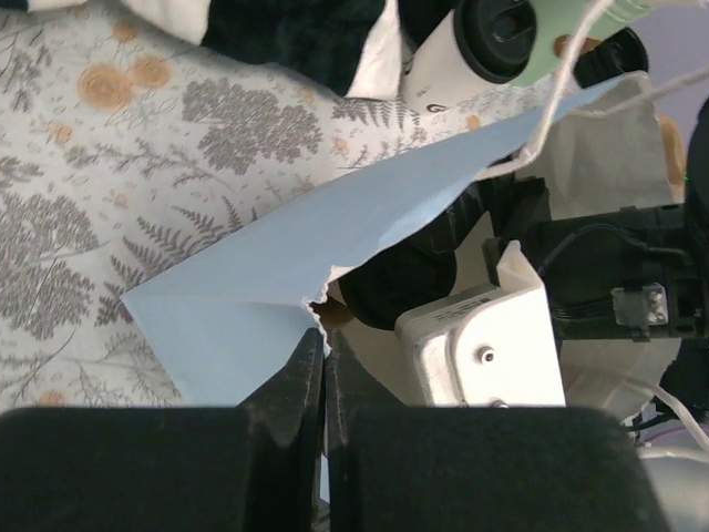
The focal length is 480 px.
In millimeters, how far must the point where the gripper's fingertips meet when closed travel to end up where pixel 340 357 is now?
37

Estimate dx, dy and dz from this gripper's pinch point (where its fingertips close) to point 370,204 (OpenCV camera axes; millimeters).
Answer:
(14, -42, 23)

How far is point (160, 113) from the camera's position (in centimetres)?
39.5

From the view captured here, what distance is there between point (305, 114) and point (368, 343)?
25.2cm

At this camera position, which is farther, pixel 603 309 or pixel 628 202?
pixel 628 202

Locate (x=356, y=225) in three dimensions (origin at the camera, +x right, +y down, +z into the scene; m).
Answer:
(0.000, -0.014, 0.162)

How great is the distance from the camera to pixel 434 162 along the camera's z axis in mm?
177

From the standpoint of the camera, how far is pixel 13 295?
1.073 ft

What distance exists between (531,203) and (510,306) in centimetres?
9.7

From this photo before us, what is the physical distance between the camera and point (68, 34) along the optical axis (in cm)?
37.0

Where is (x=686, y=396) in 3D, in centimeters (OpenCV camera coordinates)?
(32.6, 12.8, 47.6)

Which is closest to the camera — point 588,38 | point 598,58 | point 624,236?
point 624,236

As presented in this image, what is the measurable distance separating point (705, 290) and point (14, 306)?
0.401 metres

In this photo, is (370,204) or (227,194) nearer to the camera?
(370,204)

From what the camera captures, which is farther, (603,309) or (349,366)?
(603,309)

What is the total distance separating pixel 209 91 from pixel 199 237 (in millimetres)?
134

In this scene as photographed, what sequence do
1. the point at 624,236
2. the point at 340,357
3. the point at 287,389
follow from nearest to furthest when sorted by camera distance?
the point at 287,389
the point at 340,357
the point at 624,236

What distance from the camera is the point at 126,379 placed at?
0.354 m

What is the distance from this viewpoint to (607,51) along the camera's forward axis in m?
0.653

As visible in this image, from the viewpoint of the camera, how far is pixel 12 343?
1.058 feet

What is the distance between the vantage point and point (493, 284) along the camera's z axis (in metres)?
0.184

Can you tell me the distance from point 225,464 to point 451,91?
492 mm

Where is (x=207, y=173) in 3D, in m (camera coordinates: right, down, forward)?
(-0.127, -0.080, 0.408)

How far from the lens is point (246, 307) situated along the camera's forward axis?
165 mm

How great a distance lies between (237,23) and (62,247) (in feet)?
0.731

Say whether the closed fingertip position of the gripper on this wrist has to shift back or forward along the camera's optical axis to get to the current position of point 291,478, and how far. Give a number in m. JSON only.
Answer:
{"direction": "back", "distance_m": 0.101}

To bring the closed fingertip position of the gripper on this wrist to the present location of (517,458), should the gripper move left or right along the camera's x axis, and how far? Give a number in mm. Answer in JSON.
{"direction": "right", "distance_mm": 19}
